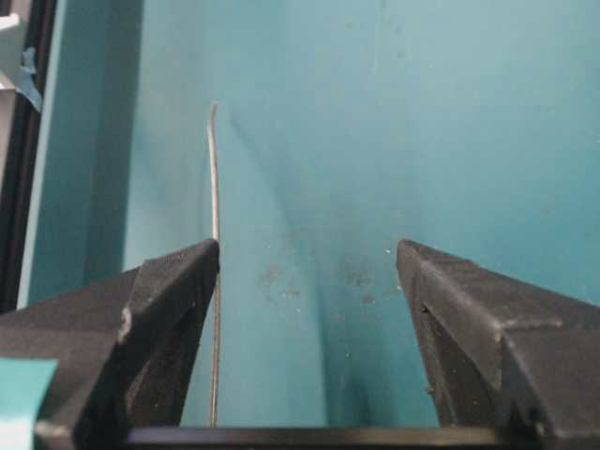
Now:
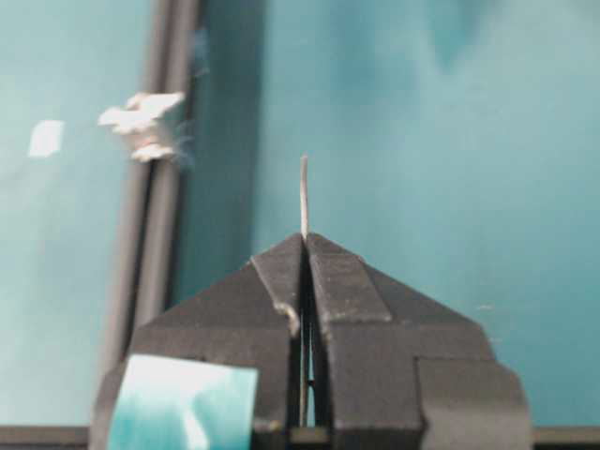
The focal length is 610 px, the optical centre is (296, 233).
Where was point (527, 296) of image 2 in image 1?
[433, 232]
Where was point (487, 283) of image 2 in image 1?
[388, 220]
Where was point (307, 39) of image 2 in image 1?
out of view
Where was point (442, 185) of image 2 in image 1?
[337, 112]
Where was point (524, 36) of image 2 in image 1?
out of view
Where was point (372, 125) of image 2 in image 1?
[258, 48]
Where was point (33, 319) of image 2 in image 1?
out of view
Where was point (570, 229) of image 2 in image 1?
[480, 154]
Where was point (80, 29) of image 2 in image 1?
out of view
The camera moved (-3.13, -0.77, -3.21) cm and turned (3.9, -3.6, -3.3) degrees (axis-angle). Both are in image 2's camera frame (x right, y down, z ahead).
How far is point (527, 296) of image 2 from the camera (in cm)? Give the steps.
In image 1: (433, 232)
Lens distortion: small
Without the rotation = (433, 232) rotated by (-3.9, 3.6, 3.3) degrees = (473, 283)
Shift in x = 473 - 527 = -54 px
Pixels from centre = 473 - 296 = 177 px
Depth = (focal length × move right - pixels from centre × move ahead) / shift = (610 × (-3.13) - 177 × (-3.21)) / (-54) = (-1909.3 - (-568.17)) / (-54) = -1341.13 / (-54) = 24.8 cm
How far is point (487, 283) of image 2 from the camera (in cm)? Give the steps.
In image 1: (388, 220)
Lens distortion: small
Without the rotation = (388, 220) rotated by (-3.9, 3.6, 3.3) degrees = (427, 268)
Shift in x = 427 - 487 = -60 px
Pixels from centre = 427 - 296 = 131 px
Depth = (focal length × move right - pixels from centre × move ahead) / shift = (610 × (-3.13) - 131 × (-3.21)) / (-60) = (-1909.3 - (-420.51)) / (-60) = -1488.79 / (-60) = 24.8 cm
